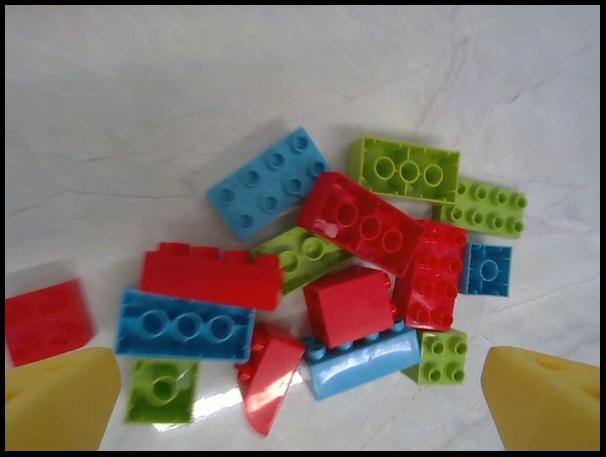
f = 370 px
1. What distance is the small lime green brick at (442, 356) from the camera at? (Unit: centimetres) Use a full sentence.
From where the picture was taken, the small lime green brick at (442, 356) is about 21.8 centimetres away.
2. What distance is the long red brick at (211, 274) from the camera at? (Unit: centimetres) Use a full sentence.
The long red brick at (211, 274) is at a depth of 16.6 centimetres.
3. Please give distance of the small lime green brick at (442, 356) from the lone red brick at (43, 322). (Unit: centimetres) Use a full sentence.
The direct distance between the small lime green brick at (442, 356) and the lone red brick at (43, 322) works out to 21.2 centimetres.
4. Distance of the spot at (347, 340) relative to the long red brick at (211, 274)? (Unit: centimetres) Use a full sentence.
In the real scene, the long red brick at (211, 274) and the spot at (347, 340) are separated by 7.9 centimetres, point to point.
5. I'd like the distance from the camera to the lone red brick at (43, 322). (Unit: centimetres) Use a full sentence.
The camera sees the lone red brick at (43, 322) at a depth of 16.5 centimetres.
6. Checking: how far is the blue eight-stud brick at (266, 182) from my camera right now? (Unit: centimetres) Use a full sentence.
The z-distance from the camera to the blue eight-stud brick at (266, 182) is 19.0 centimetres.
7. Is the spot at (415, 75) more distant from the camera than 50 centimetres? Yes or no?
No.
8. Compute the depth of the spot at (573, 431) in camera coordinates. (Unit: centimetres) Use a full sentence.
The camera sees the spot at (573, 431) at a depth of 6.4 centimetres.
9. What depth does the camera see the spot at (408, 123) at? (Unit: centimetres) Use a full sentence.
The spot at (408, 123) sits 23.3 centimetres from the camera.
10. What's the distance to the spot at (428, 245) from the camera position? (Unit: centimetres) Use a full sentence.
The spot at (428, 245) appears at a camera distance of 21.7 centimetres.
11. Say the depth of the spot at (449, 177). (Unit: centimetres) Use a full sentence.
The spot at (449, 177) lies at roughly 21.8 centimetres from the camera.
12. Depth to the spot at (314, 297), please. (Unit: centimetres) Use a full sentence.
The range from the camera to the spot at (314, 297) is 19.4 centimetres.
